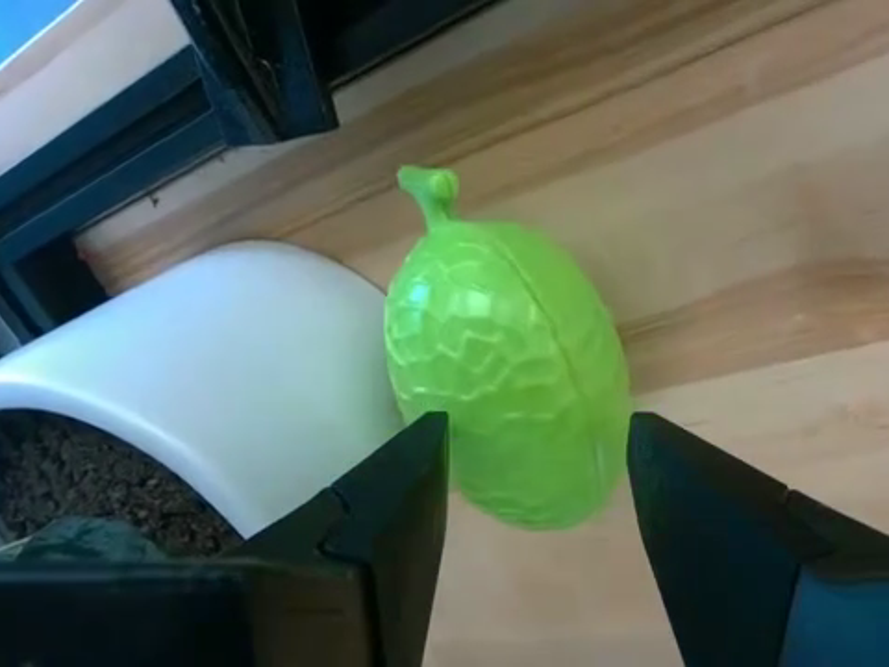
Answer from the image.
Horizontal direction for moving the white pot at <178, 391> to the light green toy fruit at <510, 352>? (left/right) right
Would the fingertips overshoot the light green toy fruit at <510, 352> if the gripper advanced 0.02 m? yes
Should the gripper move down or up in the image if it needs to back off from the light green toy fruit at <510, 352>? down
